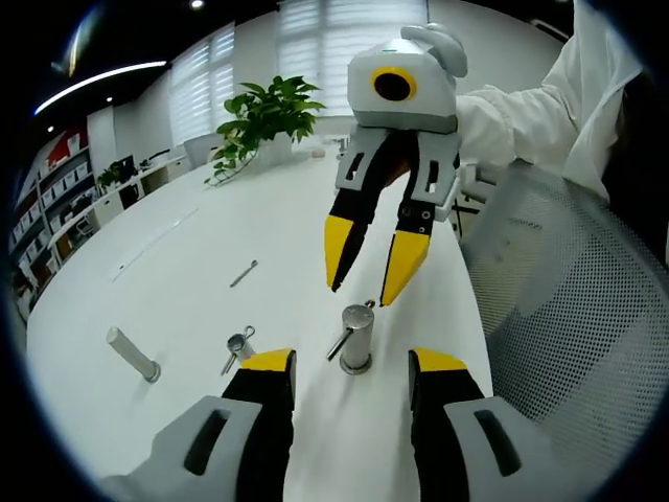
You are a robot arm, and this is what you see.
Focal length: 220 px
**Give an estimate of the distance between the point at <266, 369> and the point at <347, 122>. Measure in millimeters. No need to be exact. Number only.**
2434

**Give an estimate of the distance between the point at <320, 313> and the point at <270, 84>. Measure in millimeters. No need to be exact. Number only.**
2818

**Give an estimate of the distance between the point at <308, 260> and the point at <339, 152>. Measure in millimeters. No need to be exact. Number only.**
835

